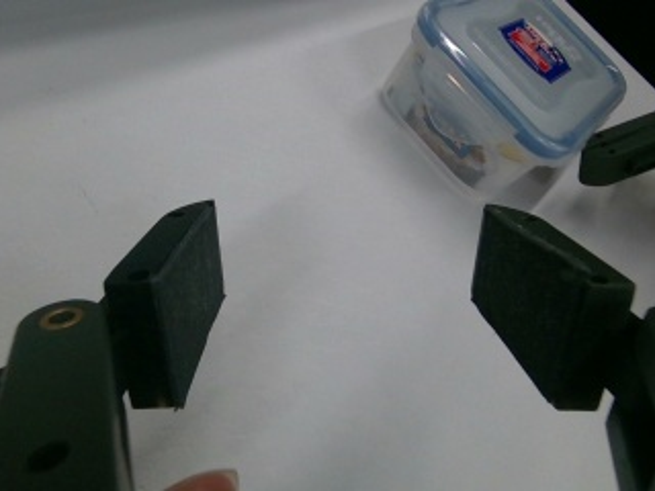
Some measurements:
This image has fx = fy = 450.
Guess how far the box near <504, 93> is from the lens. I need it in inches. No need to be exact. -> Around 7 in
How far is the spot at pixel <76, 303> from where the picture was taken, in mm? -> Around 74 mm
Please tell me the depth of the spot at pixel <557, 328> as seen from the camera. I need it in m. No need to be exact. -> Around 0.08 m
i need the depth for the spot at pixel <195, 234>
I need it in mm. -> Around 91 mm
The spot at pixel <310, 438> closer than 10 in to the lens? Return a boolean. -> True
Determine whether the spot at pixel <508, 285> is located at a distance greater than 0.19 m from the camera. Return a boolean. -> False
